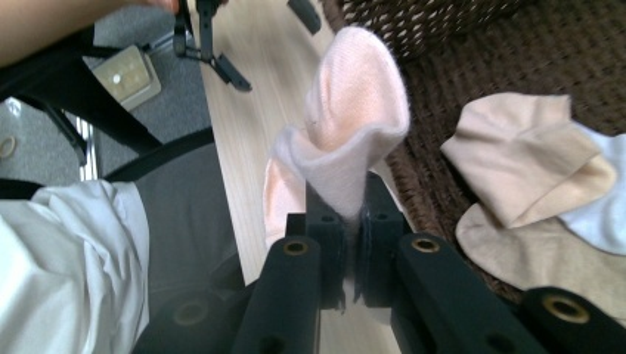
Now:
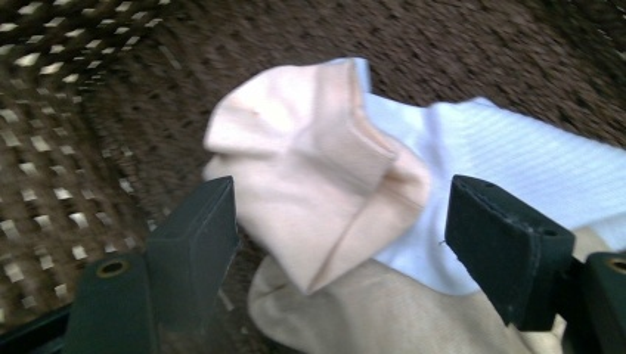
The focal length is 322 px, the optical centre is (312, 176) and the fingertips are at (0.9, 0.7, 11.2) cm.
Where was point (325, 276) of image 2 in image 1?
[523, 219]
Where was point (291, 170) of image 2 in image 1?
[512, 152]
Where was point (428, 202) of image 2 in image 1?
[609, 191]
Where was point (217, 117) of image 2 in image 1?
[466, 112]
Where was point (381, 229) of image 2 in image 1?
[571, 198]
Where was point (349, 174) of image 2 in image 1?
[560, 158]
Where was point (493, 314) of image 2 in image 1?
out of view
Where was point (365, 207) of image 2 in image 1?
[562, 183]
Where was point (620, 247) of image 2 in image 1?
out of view
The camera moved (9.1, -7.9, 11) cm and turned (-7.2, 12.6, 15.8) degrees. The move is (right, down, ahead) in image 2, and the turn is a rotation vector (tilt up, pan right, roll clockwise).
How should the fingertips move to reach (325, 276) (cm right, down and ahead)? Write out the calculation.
In image 1: (523, 219)
Lens distortion: small
Without the rotation = (523, 219) rotated by (7.2, -12.6, -15.8) degrees = (432, 133)
Shift in y = 133 - 276 = -143 px
Pixels from centre = 133 - 176 = -43 px
Depth = (focal length * move down - pixels from centre * move ahead) / shift = (322 * (-7.9) - (-43) * 11) / (-143) = (-2543.8 - (-473)) / (-143) = -2070.8 / (-143) = 14.5 cm
Right of the camera = (x - centre x) * depth / focal length = (325 - 312) * 14.5 / 322 = 0.6 cm
Down from the camera = (y - centre y) * depth / focal length = (276 - 176) * 14.5 / 322 = 4.5 cm
From the fingertips = (right, down, depth) - fingertips = (0.6, 4.5, 14.5) - (0.9, 0.7, 11.2) = (-0.3, 3.8, 3.3) cm
If I closed now, would that point be between the fingertips? no
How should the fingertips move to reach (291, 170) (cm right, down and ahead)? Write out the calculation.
In image 1: (512, 152)
Lens distortion: small
Without the rotation = (512, 152) rotated by (7.2, -12.6, -15.8) degrees = (411, 75)
Shift in x = 411 - 291 = 120 px
Pixels from centre = 411 - 312 = 99 px
Depth = (focal length * move right - pixels from centre * move ahead) / shift = (322 * 9.1 - 99 * 11) / 120 = (2930.2 - 1089) / 120 = 1841.2 / 120 = 15.3 cm
Right of the camera = (x - centre x) * depth / focal length = (291 - 312) * 15.3 / 322 = -1.0 cm
Down from the camera = (y - centre y) * depth / focal length = (170 - 176) * 15.3 / 322 = -0.3 cm
From the fingertips = (right, down, depth) - fingertips = (-1.0, -0.3, 15.3) - (0.9, 0.7, 11.2) = (-1.9, -1.0, 4.1) cm
If I closed now, would that point be between the fingertips? no
